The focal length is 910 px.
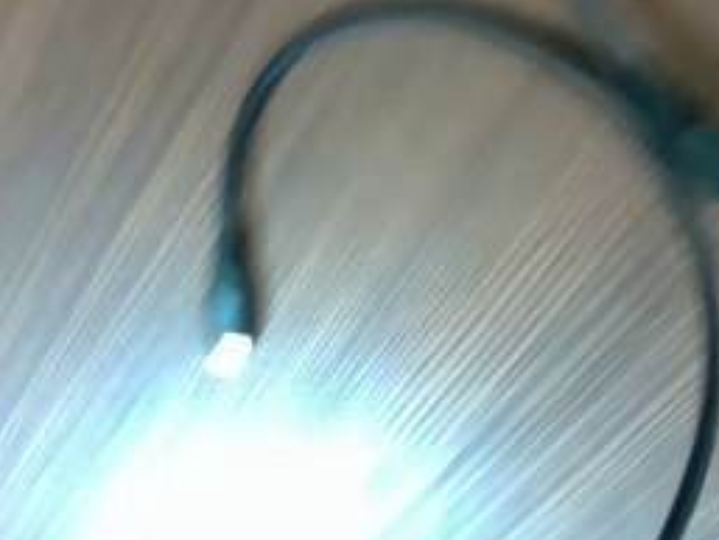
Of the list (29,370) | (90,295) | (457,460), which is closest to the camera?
(457,460)

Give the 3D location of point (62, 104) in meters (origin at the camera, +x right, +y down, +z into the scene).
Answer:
(-0.102, -0.057, 0.324)

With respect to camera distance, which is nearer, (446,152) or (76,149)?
(446,152)

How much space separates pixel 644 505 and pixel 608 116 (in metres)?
0.12

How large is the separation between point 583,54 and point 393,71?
0.187ft

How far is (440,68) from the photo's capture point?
0.868 feet

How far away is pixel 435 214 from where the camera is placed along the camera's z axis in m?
0.28

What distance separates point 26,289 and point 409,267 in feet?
0.52

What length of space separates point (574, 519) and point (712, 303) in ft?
0.28

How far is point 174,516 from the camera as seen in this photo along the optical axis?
35.7cm

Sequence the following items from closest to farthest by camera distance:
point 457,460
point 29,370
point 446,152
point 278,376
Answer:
point 446,152
point 457,460
point 278,376
point 29,370

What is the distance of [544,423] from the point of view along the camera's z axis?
282 millimetres

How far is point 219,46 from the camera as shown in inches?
11.52

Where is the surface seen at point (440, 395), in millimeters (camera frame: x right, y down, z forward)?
(27, 41, 295)

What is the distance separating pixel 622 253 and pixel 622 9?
0.223 ft

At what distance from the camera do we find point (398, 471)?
12.18 inches

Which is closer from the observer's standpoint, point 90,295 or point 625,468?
point 625,468

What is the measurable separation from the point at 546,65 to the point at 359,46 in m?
0.06

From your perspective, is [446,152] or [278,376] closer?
[446,152]

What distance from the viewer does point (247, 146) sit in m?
0.30

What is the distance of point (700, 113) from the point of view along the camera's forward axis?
0.780ft

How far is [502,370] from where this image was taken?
0.28 metres

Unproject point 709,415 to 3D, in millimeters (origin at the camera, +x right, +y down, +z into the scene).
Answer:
(103, 43, 259)
